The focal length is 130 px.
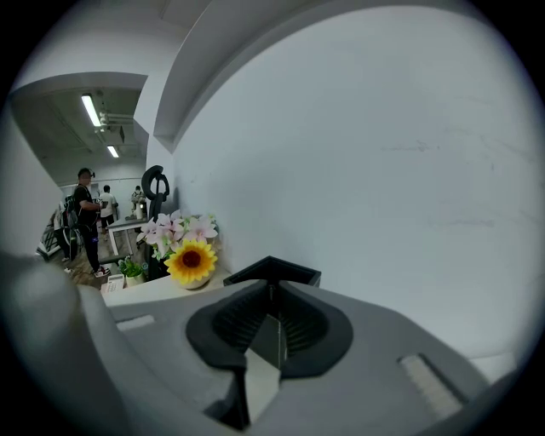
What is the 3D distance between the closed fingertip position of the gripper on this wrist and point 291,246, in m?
0.093

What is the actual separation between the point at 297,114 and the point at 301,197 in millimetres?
123

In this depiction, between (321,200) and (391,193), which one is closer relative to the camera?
(391,193)

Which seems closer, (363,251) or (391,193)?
(391,193)

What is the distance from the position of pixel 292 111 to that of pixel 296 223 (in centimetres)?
16.8

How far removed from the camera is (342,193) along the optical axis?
13.8cm

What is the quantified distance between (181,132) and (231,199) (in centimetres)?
67.2

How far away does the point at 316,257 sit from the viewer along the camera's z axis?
16.8 cm

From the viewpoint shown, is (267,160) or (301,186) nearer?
(301,186)

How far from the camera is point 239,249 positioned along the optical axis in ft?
0.934

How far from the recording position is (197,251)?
0.762 feet

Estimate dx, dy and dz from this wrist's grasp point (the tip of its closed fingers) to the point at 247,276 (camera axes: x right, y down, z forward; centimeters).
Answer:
(-2.7, 2.4, 5.0)

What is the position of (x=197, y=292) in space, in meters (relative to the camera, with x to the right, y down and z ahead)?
(-0.177, 0.177, 0.250)

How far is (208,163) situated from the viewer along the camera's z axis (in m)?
0.347

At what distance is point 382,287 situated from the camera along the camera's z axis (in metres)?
0.114

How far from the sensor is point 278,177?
19.2 cm

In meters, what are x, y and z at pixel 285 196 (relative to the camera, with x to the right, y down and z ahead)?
(0.018, -0.030, 0.189)

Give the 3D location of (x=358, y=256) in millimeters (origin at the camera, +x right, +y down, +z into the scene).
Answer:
(100, 47, 132)

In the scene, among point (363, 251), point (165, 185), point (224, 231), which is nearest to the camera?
point (363, 251)

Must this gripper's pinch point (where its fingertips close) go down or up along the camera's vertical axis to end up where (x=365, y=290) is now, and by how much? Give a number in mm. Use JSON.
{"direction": "down", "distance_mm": 39}

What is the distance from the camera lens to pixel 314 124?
0.473 ft

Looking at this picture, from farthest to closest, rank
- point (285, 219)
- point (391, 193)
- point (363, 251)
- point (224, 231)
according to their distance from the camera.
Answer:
point (224, 231), point (285, 219), point (363, 251), point (391, 193)

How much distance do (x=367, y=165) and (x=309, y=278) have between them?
5.89 inches

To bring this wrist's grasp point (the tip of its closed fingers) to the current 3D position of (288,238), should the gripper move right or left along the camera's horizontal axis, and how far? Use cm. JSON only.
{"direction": "right", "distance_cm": 2.9}

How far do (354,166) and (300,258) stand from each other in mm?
142

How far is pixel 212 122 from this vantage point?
316 mm

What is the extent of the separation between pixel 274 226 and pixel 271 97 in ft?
0.751
